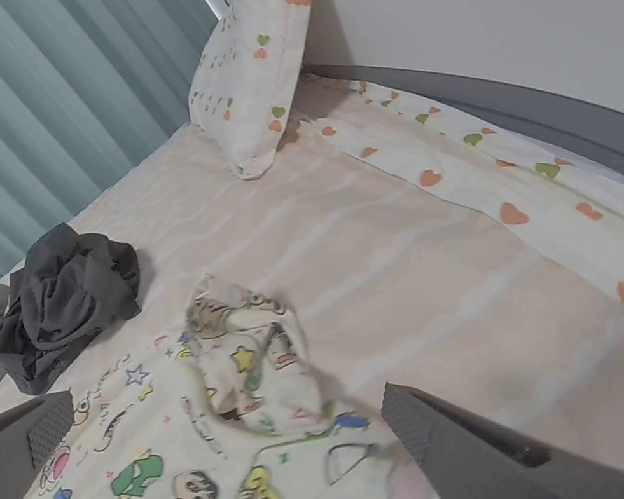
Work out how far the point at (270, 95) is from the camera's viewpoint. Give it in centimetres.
Approximately 51.4 cm.
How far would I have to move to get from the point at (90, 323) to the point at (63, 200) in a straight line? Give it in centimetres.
Approximately 127.8 cm.
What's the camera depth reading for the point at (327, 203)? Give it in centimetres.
Approximately 37.3 cm.
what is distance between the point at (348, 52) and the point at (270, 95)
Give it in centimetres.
Approximately 19.5 cm.
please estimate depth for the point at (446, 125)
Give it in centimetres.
Approximately 39.7 cm.
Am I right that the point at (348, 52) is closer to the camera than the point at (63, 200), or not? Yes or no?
Yes.
